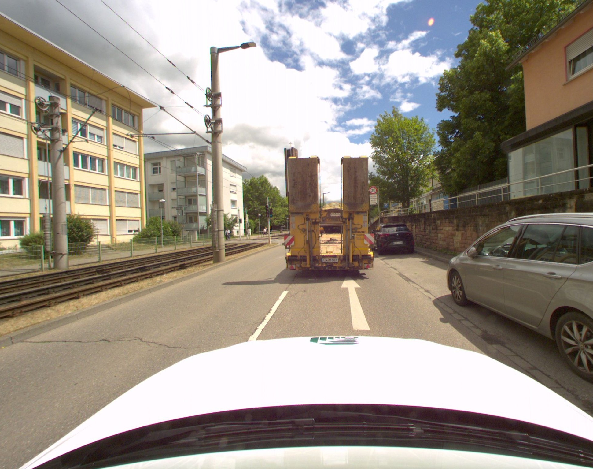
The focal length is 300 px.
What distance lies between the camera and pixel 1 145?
68.2 feet

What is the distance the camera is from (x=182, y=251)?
23179 mm

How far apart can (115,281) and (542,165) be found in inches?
598

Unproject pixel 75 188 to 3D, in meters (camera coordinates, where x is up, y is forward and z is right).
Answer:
(3.60, 25.36, -17.12)

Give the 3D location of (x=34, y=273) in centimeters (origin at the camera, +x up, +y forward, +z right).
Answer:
(-158, 1392, -1084)

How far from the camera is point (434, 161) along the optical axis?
1850 centimetres

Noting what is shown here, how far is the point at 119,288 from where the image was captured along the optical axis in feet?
30.0

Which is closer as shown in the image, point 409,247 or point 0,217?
point 409,247

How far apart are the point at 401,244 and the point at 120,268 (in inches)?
510

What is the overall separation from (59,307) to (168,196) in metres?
45.9

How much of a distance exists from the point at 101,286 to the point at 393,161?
23814 millimetres

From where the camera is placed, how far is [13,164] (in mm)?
21334

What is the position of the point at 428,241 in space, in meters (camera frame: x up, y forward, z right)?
(-0.33, 14.54, 6.84)

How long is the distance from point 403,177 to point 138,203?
25.9 m

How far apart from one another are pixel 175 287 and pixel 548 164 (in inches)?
510

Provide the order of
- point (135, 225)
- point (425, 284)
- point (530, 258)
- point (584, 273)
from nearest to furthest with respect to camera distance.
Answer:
point (584, 273) → point (530, 258) → point (425, 284) → point (135, 225)

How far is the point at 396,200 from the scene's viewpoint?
79.7ft

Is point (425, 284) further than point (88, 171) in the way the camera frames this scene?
No

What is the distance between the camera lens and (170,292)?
7534 millimetres

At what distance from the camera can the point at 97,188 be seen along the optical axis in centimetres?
2744

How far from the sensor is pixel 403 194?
939 inches

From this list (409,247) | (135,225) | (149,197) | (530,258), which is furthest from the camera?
(149,197)

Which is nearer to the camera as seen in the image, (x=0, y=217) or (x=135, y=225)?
(x=0, y=217)
